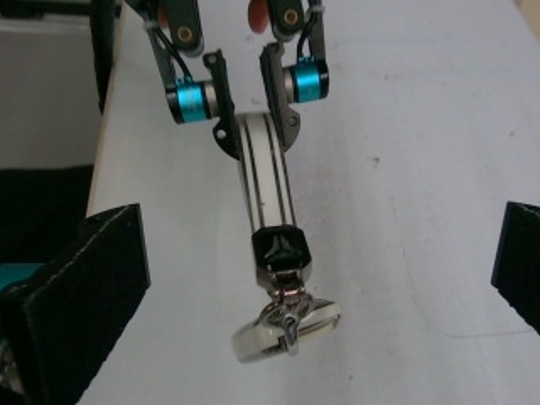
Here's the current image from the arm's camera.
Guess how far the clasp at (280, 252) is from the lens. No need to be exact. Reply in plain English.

About 111 millimetres from the camera.

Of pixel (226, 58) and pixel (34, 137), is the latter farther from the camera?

Yes

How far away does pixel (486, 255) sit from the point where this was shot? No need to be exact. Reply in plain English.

Depth: 308 millimetres.

